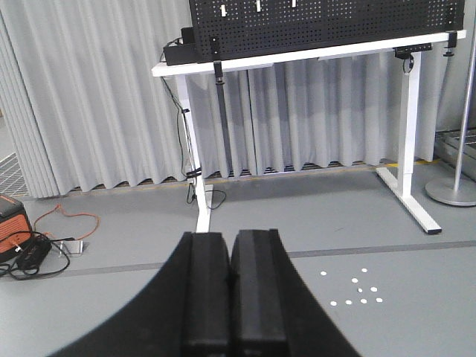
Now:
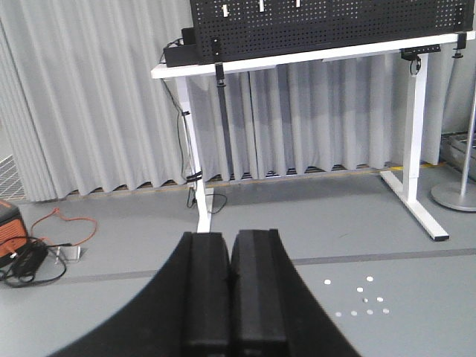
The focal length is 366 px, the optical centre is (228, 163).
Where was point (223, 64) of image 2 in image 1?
[221, 62]
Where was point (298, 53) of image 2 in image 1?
[294, 52]
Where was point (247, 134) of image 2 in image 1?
[245, 131]
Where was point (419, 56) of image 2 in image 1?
[412, 54]
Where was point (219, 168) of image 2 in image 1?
[218, 165]
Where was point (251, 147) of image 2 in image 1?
[249, 144]
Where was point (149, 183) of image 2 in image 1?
[150, 180]
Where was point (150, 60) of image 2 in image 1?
[150, 59]
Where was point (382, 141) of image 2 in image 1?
[378, 138]
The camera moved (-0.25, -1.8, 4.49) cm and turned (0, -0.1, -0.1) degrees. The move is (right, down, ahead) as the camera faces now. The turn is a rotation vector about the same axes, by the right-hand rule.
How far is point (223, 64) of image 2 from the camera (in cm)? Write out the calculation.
In image 1: (221, 62)
Lens distortion: small
Corrected for the turn = (221, 62) rotated by (0, 0.1, 0.1) degrees = (222, 62)
Parallax in y = 62 - 64 = -2 px, too small to triangulate
Depth by eye: about 133.3 cm
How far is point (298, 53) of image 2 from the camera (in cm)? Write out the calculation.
In image 1: (294, 52)
Lens distortion: small
Corrected for the turn = (294, 52) rotated by (0, 0.1, 0.1) degrees = (295, 52)
Parallax in x = 295 - 298 = -3 px, too small to triangulate
Depth by eye: about 132.1 cm
